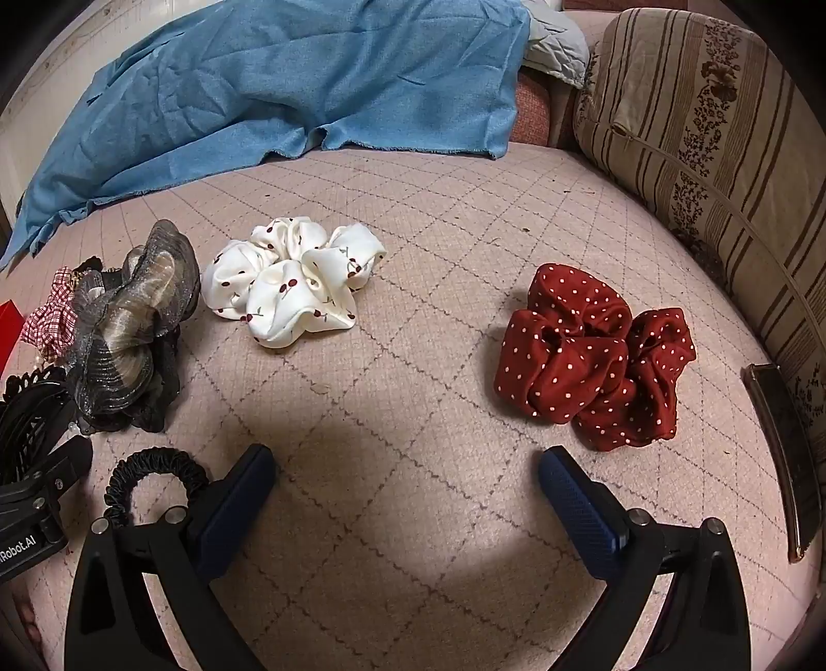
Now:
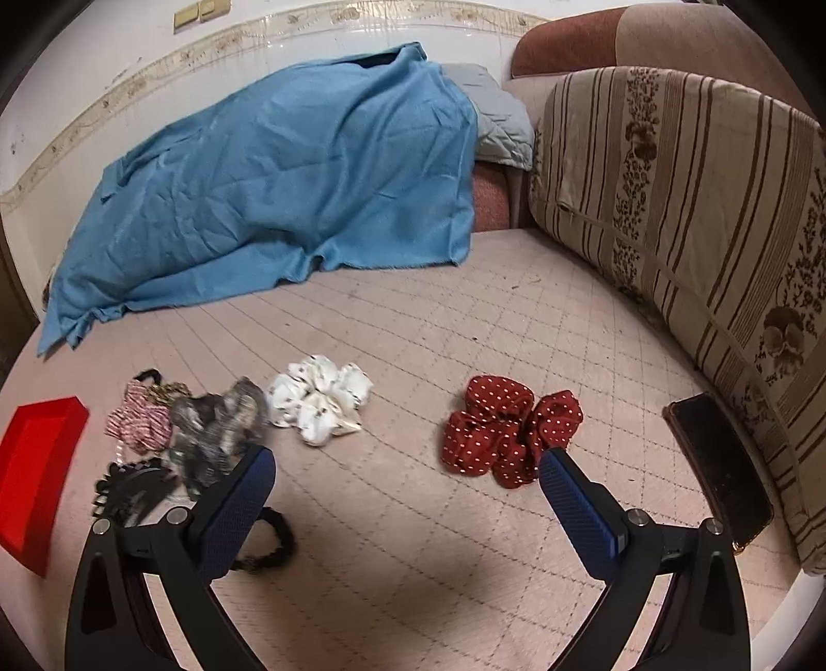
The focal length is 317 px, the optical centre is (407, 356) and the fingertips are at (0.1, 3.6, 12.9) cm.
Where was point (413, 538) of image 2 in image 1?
[439, 534]
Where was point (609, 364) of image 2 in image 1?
[685, 301]
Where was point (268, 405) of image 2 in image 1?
[204, 275]
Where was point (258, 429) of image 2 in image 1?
[174, 310]
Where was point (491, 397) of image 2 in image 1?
[574, 297]
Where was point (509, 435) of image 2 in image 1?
[622, 357]
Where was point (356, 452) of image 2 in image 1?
[343, 366]
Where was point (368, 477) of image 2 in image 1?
[360, 411]
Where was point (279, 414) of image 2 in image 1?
[224, 296]
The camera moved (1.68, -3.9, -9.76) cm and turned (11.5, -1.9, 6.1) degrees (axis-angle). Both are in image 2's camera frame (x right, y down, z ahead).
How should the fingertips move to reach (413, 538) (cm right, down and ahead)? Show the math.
Match in image 1: (439, 534)
Lens distortion: too large to triangulate
Depth ≈ 17.7 cm
Right of the camera ≈ 0.4 cm
Down from the camera ≈ 11.4 cm
From the fingertips = (right, down, depth) − fingertips = (0.4, 11.4, 17.7) − (0.1, 3.6, 12.9) = (0.3, 7.8, 4.8) cm
Between the fingers? no
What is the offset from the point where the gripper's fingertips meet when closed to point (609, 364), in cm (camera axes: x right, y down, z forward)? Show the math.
Match in image 1: (685, 301)
Lens distortion: too large to triangulate
Depth ≈ 27.3 cm
Right of the camera ≈ 20.3 cm
Down from the camera ≈ 0.8 cm
From the fingertips = (right, down, depth) − fingertips = (20.3, 0.8, 27.3) − (0.1, 3.6, 12.9) = (20.2, -2.8, 14.4) cm
Between the fingers? no
